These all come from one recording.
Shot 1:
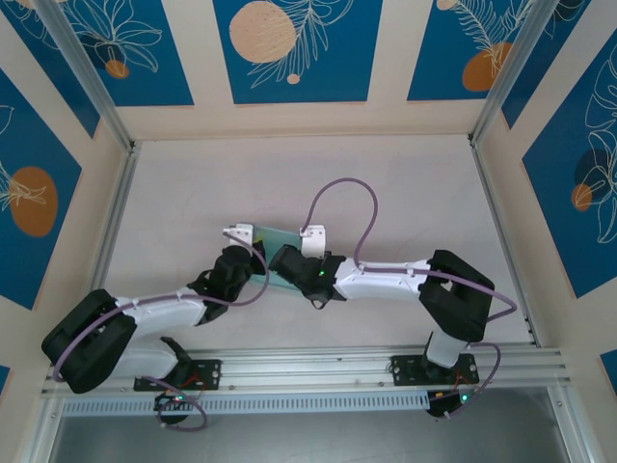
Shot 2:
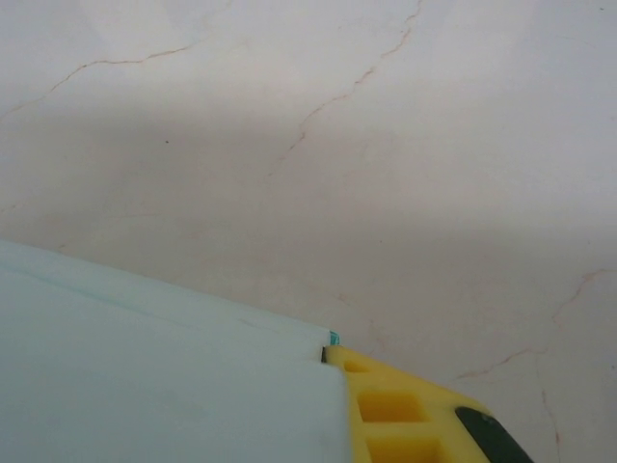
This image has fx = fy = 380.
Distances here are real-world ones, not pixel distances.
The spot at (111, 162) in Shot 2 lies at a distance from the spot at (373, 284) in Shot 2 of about 0.164 m.
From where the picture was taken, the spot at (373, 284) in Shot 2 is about 0.186 m away.
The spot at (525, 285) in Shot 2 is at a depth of 0.182 m.
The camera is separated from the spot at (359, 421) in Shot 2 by 0.060 m.
